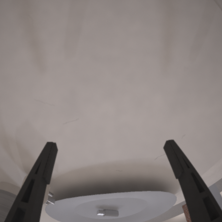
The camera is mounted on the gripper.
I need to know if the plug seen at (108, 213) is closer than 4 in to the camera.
no
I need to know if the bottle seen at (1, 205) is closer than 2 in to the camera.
no
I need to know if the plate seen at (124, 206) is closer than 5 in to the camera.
no
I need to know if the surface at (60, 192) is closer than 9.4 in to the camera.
yes
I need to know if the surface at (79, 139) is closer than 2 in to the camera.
no
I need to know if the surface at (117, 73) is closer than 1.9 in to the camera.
no
